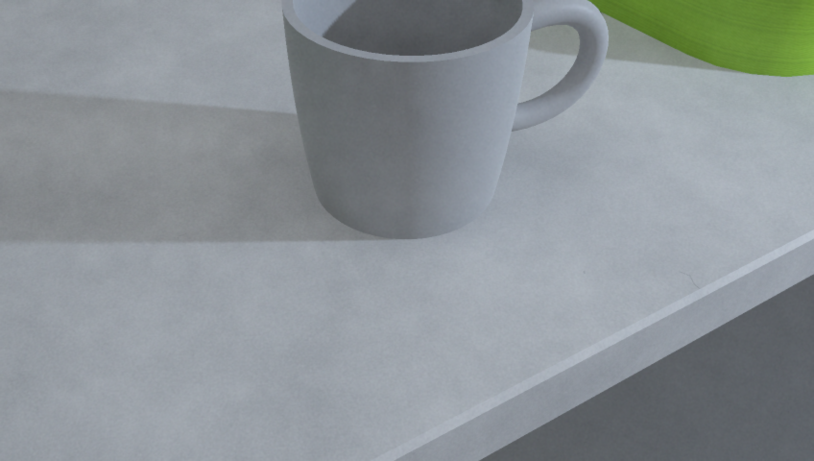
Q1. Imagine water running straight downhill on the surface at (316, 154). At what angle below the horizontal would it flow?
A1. 85 deg

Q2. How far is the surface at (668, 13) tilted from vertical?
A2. 0 deg

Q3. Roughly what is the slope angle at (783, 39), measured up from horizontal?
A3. 90 deg

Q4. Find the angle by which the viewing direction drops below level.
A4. 43 deg

